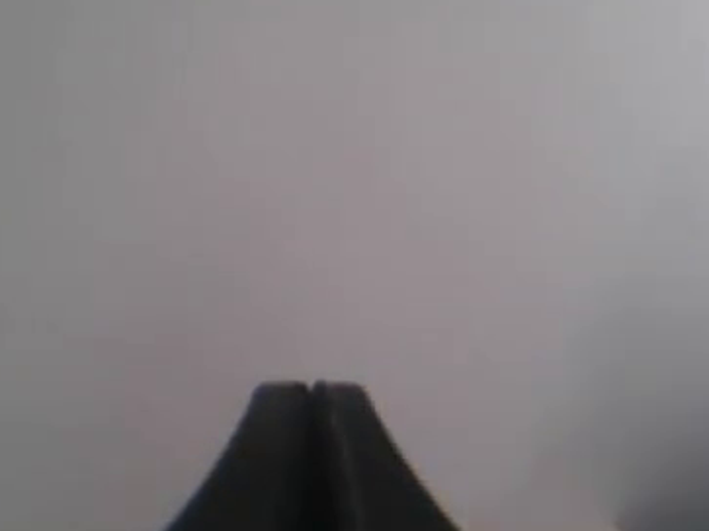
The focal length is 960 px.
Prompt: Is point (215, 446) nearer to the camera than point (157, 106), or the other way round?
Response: point (157, 106)

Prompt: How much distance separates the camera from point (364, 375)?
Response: 686 mm

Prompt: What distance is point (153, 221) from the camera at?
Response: 522 mm

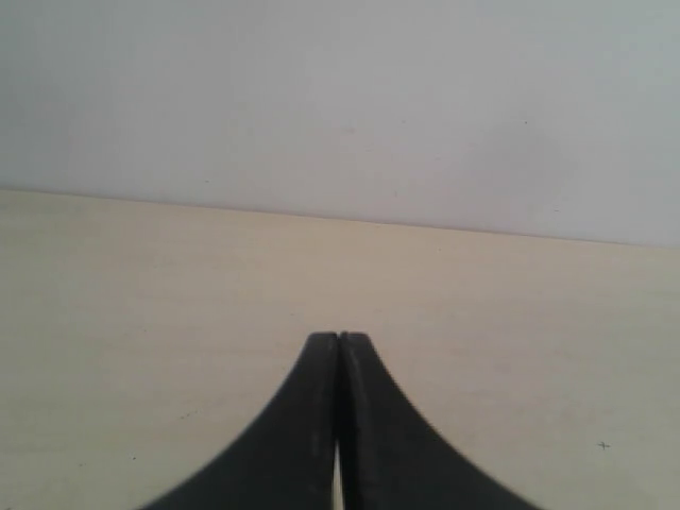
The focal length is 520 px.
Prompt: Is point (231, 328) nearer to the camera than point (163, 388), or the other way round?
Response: point (163, 388)

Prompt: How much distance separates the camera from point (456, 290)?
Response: 583 mm

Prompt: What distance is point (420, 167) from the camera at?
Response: 691 mm

